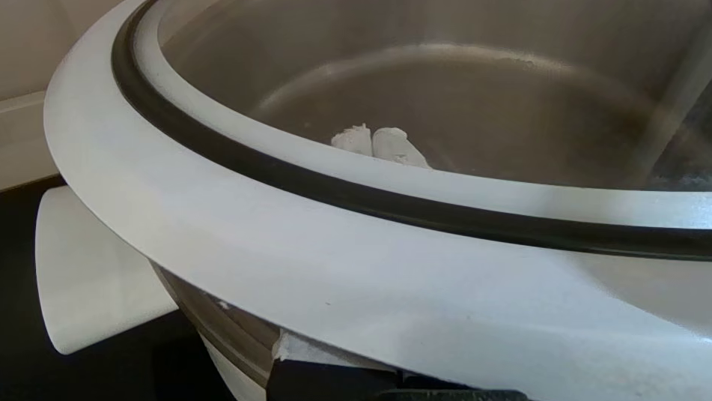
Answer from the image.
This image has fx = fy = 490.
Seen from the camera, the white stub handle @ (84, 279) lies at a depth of 17.4 cm.
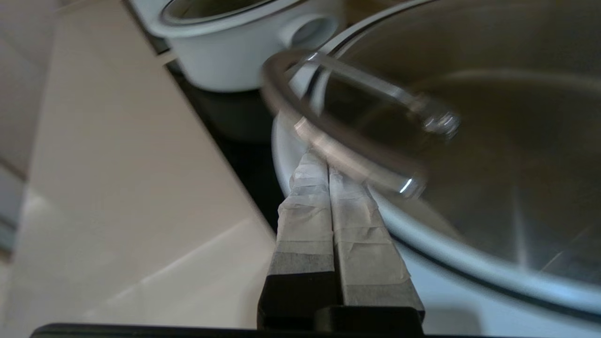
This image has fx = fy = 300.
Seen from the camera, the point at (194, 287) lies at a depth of 27.4 cm.
